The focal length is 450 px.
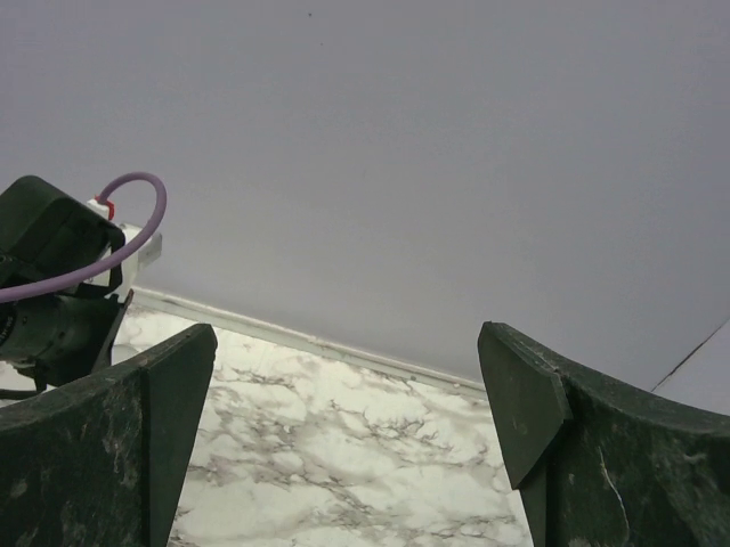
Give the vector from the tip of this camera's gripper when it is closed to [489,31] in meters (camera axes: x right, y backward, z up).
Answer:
(0.130, -0.298, 0.264)

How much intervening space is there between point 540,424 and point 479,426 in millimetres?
665

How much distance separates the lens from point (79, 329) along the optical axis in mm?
354

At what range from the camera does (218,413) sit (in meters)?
0.646

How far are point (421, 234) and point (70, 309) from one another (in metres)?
0.419

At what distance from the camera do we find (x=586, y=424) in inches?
3.15

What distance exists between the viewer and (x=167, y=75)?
1.759 feet

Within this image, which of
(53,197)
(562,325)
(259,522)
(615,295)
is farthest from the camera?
(562,325)

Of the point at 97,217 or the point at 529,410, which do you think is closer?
the point at 529,410

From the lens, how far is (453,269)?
65.0 cm

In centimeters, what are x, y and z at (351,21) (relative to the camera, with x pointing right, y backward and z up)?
(-1.6, -46.4, 26.5)

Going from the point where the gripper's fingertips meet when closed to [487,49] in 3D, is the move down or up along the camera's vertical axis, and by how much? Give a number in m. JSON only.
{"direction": "up", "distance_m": 0.251}

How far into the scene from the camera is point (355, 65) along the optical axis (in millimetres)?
492

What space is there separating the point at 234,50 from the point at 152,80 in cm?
12.1

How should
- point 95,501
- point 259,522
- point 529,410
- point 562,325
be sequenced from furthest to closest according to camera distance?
point 562,325 > point 259,522 > point 529,410 > point 95,501

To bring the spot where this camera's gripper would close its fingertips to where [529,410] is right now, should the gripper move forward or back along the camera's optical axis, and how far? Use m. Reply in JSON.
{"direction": "back", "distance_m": 0.043}

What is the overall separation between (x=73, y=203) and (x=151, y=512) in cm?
26.7

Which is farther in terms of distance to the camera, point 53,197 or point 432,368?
point 432,368

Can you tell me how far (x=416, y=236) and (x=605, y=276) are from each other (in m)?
0.263

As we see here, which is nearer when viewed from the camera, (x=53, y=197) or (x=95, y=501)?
(x=95, y=501)

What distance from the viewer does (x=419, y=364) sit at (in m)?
0.792

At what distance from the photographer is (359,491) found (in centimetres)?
60.3

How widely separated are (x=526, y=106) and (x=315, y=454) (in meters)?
0.520

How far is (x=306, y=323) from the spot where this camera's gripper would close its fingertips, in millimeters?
640

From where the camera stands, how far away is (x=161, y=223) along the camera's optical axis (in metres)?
0.691

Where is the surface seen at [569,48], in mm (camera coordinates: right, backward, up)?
(203, -444, 227)

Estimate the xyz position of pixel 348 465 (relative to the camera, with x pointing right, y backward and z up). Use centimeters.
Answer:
(-2.6, -62.7, -26.6)
